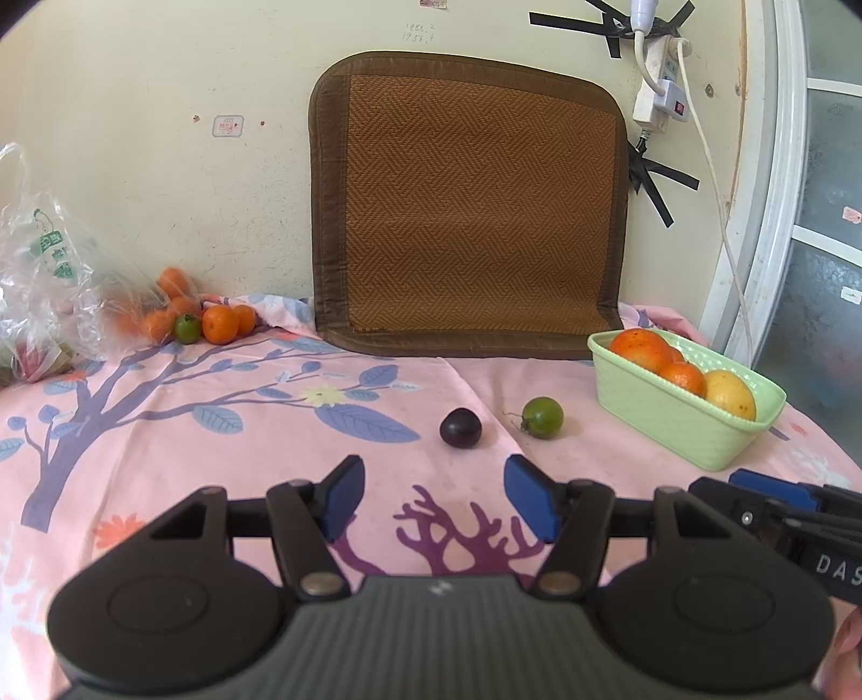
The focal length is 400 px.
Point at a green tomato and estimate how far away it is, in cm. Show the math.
Position in the image: (543, 418)
Edges: (535, 438), (549, 397)
Size in pixels = sqrt((549 - 535)^2 + (438 - 397)^2) = 43 px
Real size: about 2.9 cm
Depth = focal length * real size / size in pixels = 400 * 2.9 / 43 = 27.0 cm
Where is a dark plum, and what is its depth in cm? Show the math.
Position in the image: (461, 427)
Edges: (447, 444), (476, 414)
Size in pixels = sqrt((476 - 447)^2 + (444 - 414)^2) = 42 px
Real size: about 2.6 cm
Depth = focal length * real size / size in pixels = 400 * 2.6 / 42 = 24.8 cm
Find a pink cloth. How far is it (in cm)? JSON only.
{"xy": [162, 431], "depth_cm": 20.4}
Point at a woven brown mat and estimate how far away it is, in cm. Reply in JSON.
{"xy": [474, 210], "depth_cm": 42.0}
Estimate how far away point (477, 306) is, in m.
0.467
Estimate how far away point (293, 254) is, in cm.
40.9
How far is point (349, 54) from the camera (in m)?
0.318
